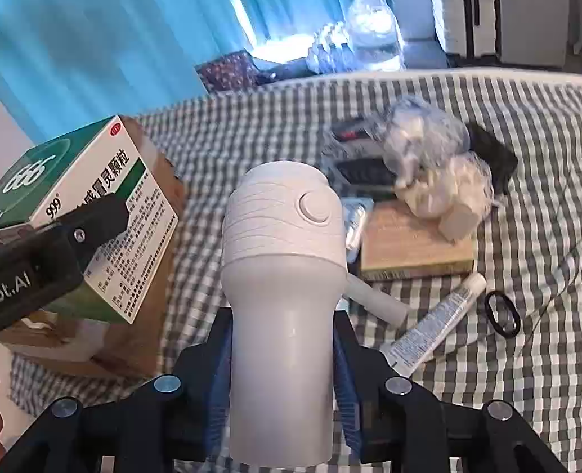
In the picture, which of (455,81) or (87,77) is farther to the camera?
(87,77)

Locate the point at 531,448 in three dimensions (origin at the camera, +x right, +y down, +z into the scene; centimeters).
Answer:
(5.1, 4.5, 5.0)

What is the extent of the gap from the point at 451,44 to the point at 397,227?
4.913 feet

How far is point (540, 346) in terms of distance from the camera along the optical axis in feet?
0.75

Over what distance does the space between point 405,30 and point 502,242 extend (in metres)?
1.81

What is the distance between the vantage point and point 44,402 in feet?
1.02

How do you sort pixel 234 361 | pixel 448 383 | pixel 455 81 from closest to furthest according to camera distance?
pixel 234 361 → pixel 448 383 → pixel 455 81

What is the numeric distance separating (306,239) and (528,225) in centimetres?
29.7

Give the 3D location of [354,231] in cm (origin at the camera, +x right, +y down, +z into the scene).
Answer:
(5.9, -0.5, 32.0)

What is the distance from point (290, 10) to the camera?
1748 millimetres

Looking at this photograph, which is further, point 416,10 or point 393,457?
point 416,10

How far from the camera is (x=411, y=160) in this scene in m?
0.31

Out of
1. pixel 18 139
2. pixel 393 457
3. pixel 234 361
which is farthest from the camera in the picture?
pixel 18 139

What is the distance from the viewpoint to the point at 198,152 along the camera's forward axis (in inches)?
18.86

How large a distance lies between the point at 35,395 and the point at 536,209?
0.62 m

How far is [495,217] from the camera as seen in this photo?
306 millimetres

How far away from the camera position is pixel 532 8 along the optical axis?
40.10 inches

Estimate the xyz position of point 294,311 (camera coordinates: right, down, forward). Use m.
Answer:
(0.001, 0.022, 0.100)

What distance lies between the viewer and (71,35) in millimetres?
829

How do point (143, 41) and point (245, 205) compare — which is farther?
point (143, 41)

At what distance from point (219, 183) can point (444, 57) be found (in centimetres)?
154.2

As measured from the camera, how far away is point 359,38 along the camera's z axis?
1.29 m

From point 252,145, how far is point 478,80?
324mm
